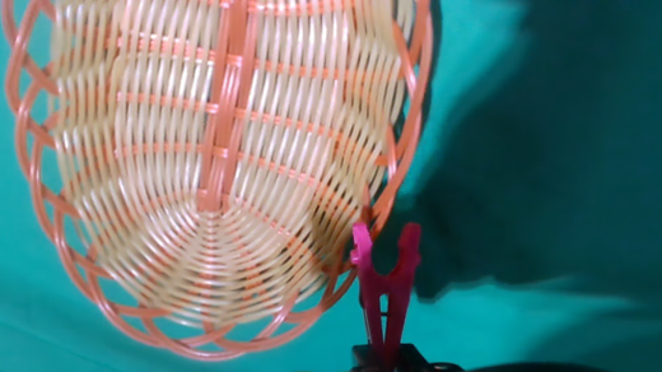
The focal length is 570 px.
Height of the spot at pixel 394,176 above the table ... 3cm
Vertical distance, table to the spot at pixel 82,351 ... 0cm
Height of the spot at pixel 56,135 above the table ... 3cm
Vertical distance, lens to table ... 22cm
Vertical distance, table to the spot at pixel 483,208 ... 0cm
